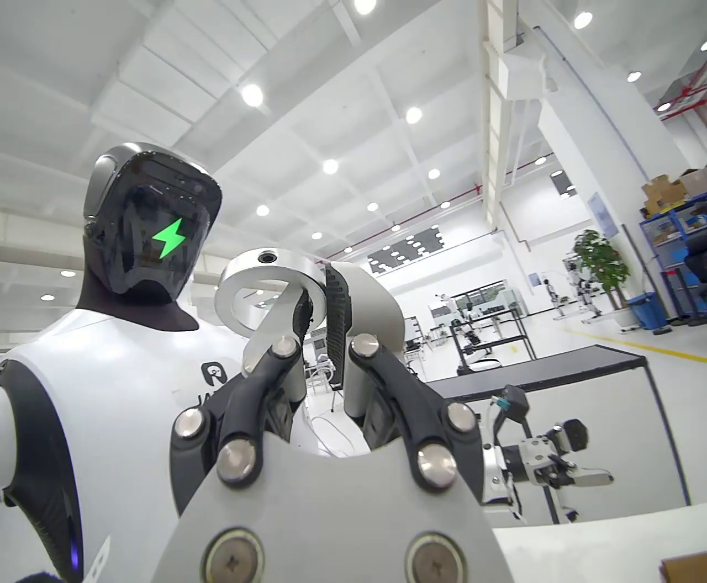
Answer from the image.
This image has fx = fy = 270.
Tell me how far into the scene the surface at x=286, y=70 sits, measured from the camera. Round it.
3.29m
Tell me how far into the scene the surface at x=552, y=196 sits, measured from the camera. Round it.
6.00m
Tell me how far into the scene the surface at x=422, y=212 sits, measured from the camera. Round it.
7.58m
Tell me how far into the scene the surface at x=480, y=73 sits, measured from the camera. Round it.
4.12m
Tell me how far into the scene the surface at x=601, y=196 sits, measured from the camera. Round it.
3.91m
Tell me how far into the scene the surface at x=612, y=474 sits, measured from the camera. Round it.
0.68m
